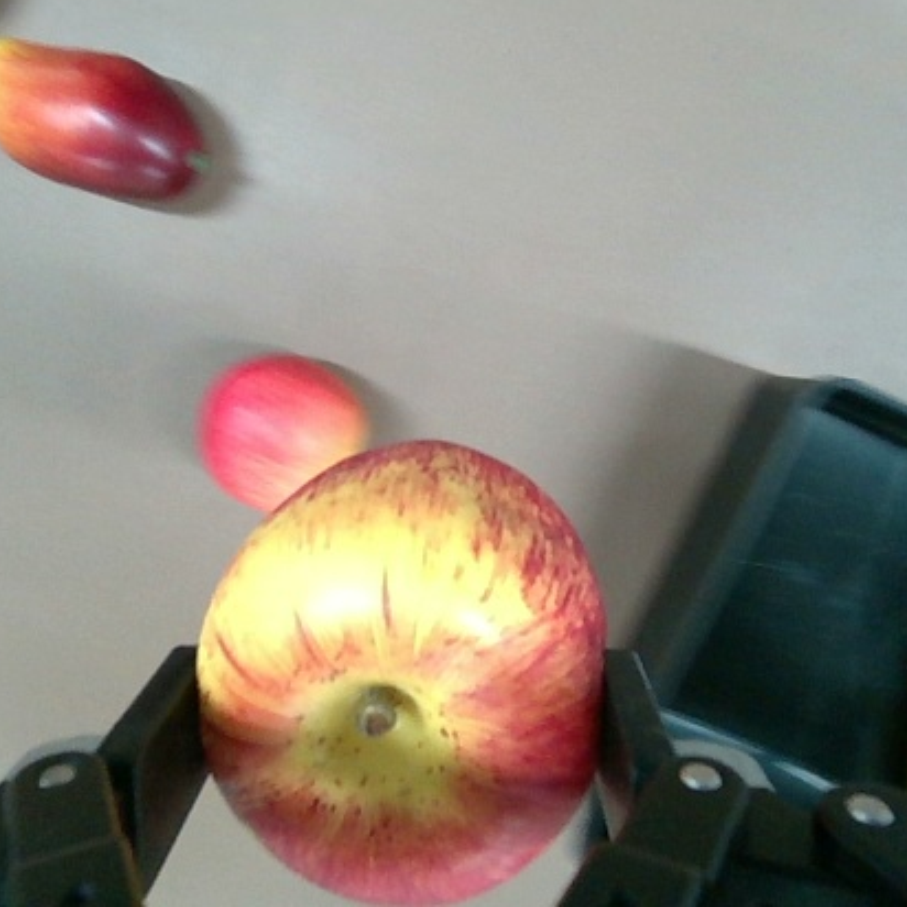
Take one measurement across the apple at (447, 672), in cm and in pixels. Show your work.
True span ≈ 6.6 cm
Endpoints: (197, 672), (602, 672)
Span in the image = 602 - 197 = 405 px
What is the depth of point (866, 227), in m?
0.424
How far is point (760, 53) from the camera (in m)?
0.418
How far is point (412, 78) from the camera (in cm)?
43.2
